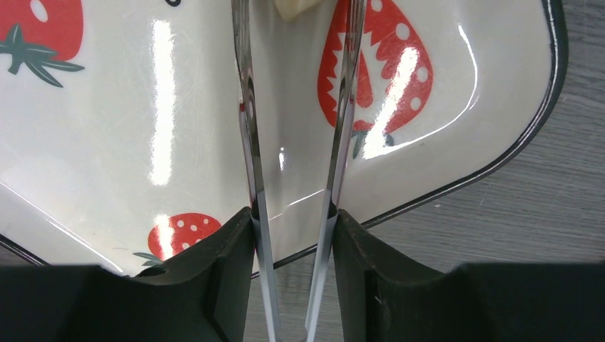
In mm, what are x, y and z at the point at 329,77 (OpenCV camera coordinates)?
(13, -40, 125)

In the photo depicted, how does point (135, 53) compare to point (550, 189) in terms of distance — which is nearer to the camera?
point (135, 53)

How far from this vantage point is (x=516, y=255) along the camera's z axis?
18.5 centimetres

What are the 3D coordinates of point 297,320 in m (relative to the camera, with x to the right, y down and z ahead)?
(-0.001, 0.109, 0.229)

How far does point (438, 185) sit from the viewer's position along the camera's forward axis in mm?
151

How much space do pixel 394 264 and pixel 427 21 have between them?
3.51 inches

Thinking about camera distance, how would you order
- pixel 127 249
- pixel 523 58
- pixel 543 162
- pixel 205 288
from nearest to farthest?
pixel 205 288
pixel 523 58
pixel 543 162
pixel 127 249

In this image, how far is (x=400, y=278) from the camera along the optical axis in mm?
65

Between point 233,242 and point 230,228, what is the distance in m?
0.015

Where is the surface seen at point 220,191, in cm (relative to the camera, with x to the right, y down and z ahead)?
(-4.0, 0.8, 15.9)

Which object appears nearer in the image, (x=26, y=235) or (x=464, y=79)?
(x=464, y=79)

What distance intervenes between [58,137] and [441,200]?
0.193 m

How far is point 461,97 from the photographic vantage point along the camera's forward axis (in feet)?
0.416

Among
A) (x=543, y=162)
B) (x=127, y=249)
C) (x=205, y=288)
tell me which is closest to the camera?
(x=205, y=288)

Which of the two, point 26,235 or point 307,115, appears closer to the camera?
point 307,115

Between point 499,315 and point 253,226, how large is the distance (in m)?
0.105

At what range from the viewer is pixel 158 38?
0.119 m

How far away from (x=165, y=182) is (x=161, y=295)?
0.121 m

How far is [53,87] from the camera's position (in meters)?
0.131

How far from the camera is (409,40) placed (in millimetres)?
116

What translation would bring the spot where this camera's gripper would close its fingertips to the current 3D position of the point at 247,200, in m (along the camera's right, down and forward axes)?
(-0.024, -0.005, 0.013)

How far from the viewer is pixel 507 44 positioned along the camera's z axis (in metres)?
0.113

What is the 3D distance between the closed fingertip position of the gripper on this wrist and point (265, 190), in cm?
1.9

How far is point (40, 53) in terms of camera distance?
0.123m

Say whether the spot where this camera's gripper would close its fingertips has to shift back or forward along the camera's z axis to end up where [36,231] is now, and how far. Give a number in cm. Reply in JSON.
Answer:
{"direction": "forward", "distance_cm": 2.1}

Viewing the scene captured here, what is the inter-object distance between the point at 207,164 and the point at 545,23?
14.6 cm

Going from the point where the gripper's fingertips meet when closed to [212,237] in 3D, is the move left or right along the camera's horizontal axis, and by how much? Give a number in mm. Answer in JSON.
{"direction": "left", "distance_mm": 26}
